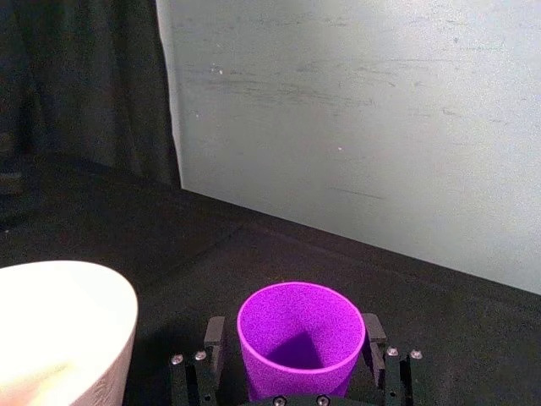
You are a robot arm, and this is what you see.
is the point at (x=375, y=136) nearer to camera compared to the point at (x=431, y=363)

no

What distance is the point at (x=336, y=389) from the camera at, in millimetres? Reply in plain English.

Approximately 133mm.

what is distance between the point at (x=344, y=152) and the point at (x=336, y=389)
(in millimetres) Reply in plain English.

Somewhere around 600mm.

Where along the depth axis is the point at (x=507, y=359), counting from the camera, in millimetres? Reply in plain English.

That's 255mm.

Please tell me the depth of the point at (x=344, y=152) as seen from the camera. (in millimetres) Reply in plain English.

That's 691mm.

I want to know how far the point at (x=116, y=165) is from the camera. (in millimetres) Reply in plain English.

Around 867mm.

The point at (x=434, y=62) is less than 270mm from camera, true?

no

